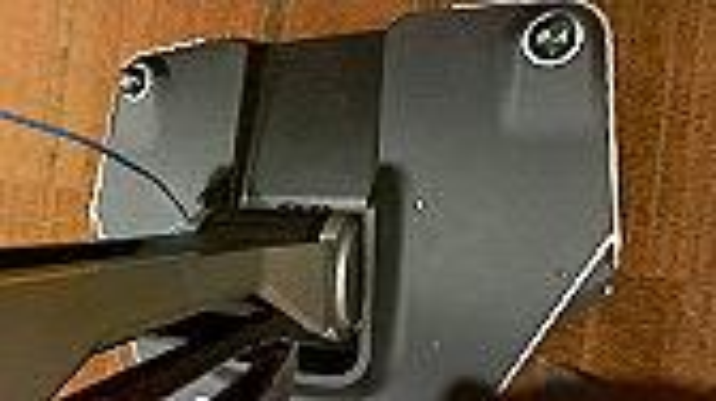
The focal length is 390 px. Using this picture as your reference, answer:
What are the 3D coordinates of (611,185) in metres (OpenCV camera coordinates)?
(0.234, -0.014, 0.353)

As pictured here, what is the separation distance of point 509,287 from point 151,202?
45.9 centimetres

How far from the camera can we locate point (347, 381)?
367 millimetres

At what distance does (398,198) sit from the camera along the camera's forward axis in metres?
0.40

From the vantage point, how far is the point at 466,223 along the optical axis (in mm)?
385

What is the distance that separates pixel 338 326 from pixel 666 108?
1.956ft

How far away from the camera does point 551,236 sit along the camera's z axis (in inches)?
14.25

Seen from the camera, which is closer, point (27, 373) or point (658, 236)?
point (27, 373)

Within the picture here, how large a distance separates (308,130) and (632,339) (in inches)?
22.61

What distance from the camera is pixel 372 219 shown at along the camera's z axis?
39.4 centimetres

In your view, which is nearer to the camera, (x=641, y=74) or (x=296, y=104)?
(x=296, y=104)

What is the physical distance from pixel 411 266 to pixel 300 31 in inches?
23.19

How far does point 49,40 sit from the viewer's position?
3.386 ft

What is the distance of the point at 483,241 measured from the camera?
1.240ft

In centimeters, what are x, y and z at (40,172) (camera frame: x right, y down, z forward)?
(-82.5, -7.2, 100.2)

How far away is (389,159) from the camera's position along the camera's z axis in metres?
0.42

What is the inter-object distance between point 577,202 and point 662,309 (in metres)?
0.37

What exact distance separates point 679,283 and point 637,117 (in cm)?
25.8

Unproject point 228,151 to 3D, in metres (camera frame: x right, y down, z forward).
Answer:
(-0.166, -0.063, 0.495)

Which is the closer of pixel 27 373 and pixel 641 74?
pixel 27 373

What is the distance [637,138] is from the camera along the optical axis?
0.59m

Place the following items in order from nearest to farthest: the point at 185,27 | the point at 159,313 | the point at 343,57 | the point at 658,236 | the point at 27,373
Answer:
the point at 27,373, the point at 159,313, the point at 343,57, the point at 658,236, the point at 185,27

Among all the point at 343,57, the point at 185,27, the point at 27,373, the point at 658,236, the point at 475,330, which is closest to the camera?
the point at 27,373
